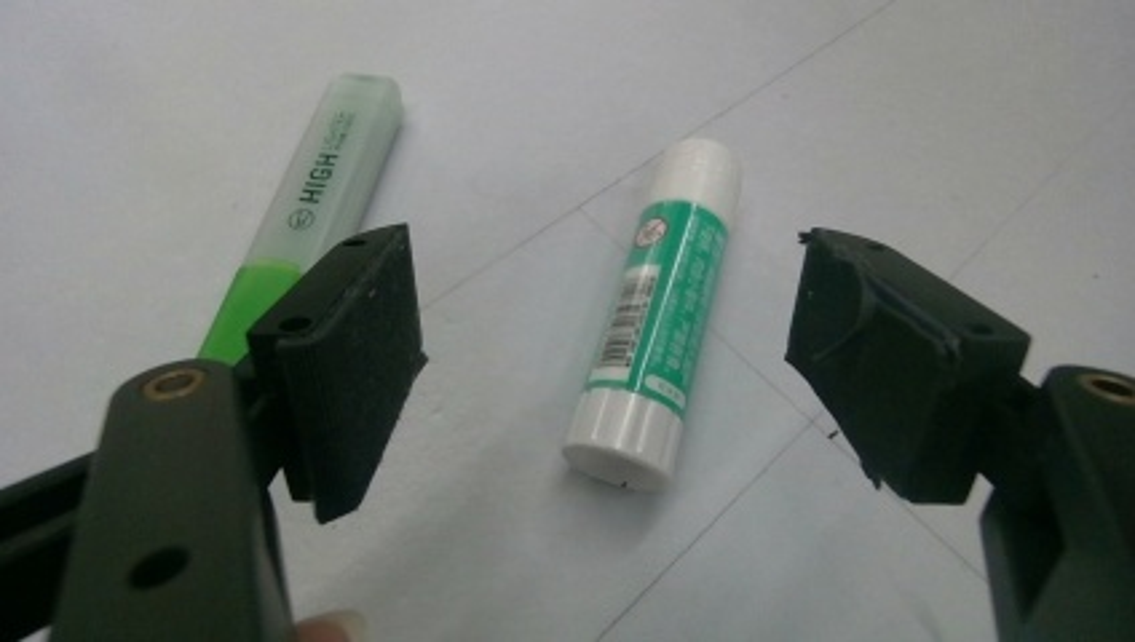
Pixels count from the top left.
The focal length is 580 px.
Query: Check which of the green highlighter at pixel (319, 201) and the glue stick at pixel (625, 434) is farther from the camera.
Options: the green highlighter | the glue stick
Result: the green highlighter
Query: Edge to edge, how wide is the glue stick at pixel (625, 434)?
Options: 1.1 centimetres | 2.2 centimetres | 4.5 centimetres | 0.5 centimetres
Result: 2.2 centimetres
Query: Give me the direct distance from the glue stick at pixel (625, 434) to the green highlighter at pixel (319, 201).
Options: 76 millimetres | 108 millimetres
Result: 108 millimetres
